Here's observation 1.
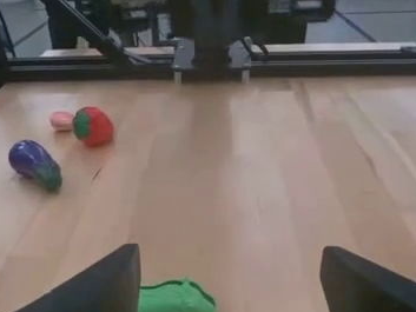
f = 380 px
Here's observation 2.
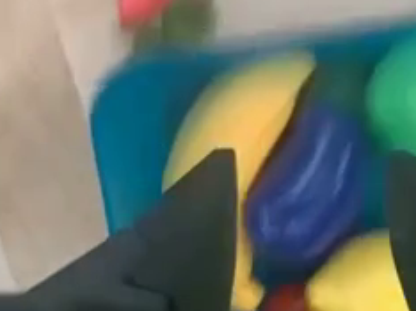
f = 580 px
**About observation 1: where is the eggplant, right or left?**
left

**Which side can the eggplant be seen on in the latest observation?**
right

